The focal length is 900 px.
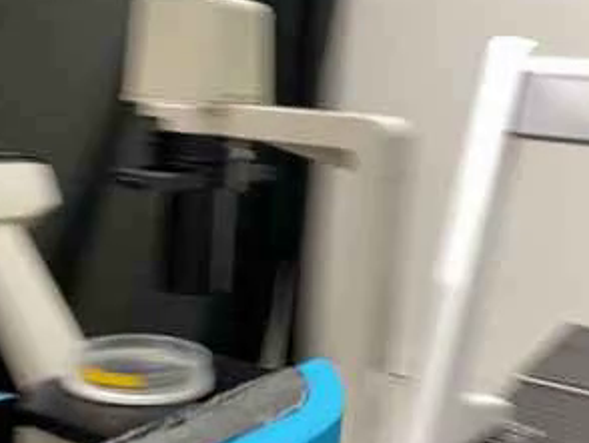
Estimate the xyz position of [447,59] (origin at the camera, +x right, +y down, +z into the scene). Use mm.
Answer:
(226, -239, 1335)

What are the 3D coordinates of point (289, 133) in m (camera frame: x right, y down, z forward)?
(-0.003, -0.053, 0.545)

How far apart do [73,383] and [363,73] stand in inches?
36.24

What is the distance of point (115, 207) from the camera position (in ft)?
4.02

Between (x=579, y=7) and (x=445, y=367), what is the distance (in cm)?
82.6

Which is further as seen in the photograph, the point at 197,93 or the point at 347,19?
the point at 347,19

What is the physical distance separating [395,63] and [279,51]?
0.583ft

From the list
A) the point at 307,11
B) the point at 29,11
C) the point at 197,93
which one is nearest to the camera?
the point at 197,93

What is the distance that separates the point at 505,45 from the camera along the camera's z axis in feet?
1.90

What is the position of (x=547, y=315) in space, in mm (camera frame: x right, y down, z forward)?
(335, 124, 1180)

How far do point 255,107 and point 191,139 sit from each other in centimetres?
4.8

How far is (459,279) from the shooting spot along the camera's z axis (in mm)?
561

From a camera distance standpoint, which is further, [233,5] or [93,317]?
[93,317]

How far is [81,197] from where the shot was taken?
1176mm

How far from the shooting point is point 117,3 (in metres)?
1.17

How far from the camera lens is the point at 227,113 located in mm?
561

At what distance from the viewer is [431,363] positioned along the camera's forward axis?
1.825 feet

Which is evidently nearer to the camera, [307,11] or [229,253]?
[229,253]

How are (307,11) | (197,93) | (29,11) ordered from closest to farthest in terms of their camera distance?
(197,93), (29,11), (307,11)

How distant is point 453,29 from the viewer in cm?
132.8

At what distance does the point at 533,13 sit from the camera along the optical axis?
49.69 inches

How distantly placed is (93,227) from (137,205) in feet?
0.26

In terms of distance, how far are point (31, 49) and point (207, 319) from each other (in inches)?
20.09
